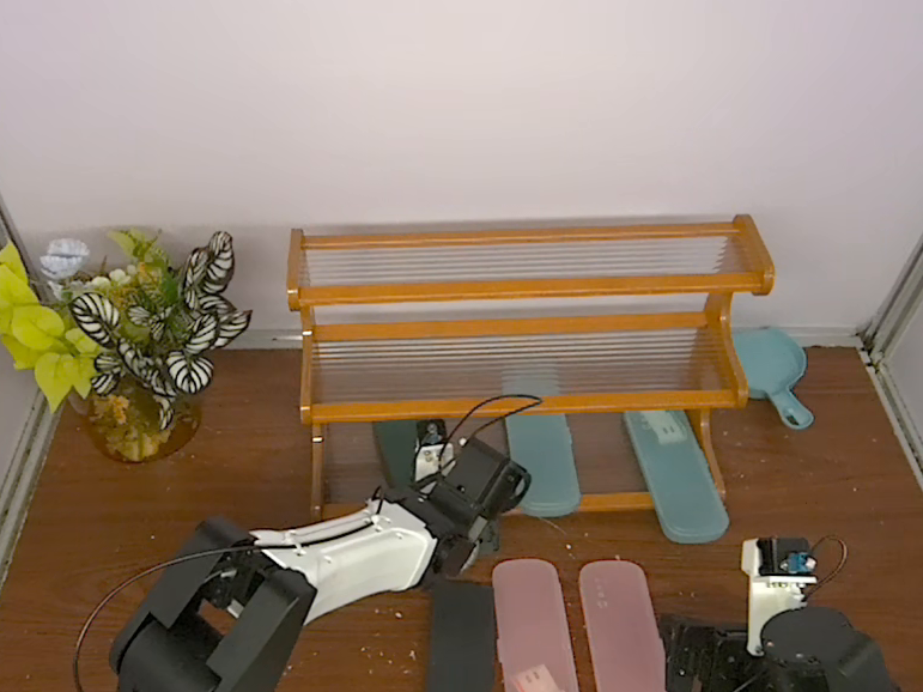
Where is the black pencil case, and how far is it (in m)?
(460, 636), 0.924 m
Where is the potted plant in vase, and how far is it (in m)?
(131, 327), 0.904 m
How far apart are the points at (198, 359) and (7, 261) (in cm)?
24.1
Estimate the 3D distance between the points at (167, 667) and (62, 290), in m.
0.559
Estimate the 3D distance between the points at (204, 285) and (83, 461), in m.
0.310
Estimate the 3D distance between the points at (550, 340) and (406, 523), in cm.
40.8
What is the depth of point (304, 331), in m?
0.979
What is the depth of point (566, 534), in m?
1.032
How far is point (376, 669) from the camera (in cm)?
92.5
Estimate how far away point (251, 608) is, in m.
0.536
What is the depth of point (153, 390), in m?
0.911
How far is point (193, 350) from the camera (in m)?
0.929
